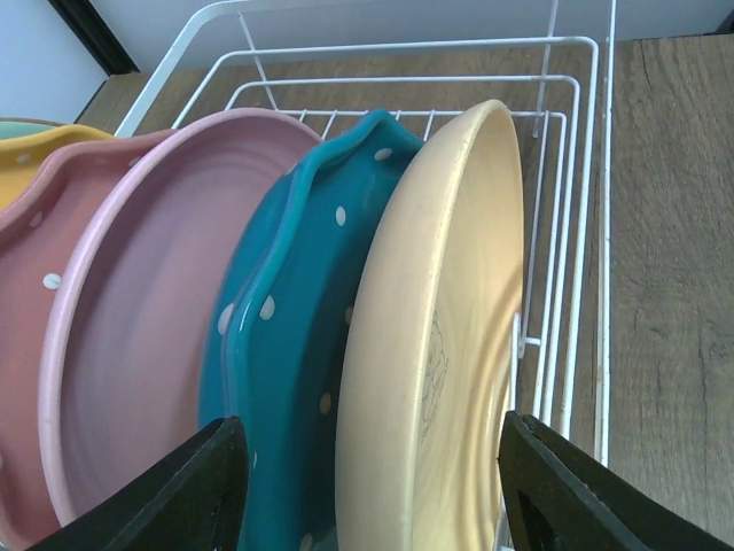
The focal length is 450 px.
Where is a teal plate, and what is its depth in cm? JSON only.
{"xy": [299, 373], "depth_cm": 14.2}
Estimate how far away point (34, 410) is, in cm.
16.8
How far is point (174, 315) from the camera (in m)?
0.175
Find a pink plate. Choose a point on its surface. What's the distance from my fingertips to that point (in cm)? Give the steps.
Where the fingertips would meet: at (374, 443), depth ≈ 9.5 cm
Pink plate: at (133, 304), depth ≈ 15.6 cm
Ahead = object depth − fingertip depth = 15.6 − 9.5 = 6.1 cm
Right of the fingertips ≈ -8.4 cm
Down from the fingertips ≈ -2.6 cm
Total distance = √(ahead² + right² + down²) = √(6.1² + (-8.4)² + (-2.6)²) = 10.7 cm
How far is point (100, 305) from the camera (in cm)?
14.1
